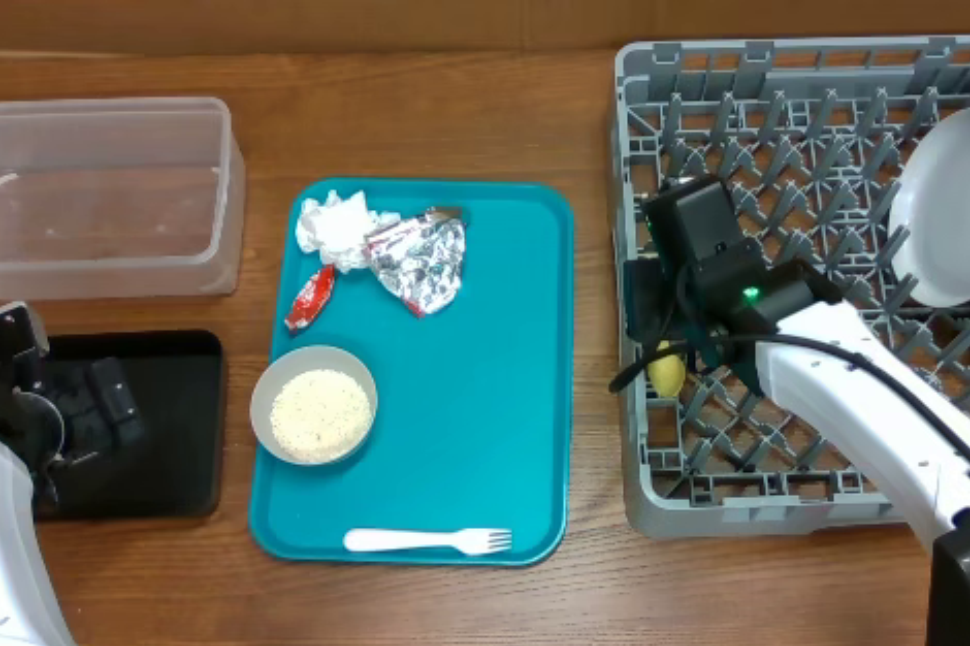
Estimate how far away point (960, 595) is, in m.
0.438
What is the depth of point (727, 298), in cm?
60.5
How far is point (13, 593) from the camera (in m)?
0.445
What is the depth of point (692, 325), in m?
0.628
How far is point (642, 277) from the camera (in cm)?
76.8
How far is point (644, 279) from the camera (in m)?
0.769
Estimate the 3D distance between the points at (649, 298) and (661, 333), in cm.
3.1
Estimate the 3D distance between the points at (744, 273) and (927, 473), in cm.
21.9
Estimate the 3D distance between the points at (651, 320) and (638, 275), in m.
0.039
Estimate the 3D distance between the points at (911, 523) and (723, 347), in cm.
16.2
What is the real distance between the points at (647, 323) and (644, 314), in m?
0.007
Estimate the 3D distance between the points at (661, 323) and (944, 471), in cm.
33.3
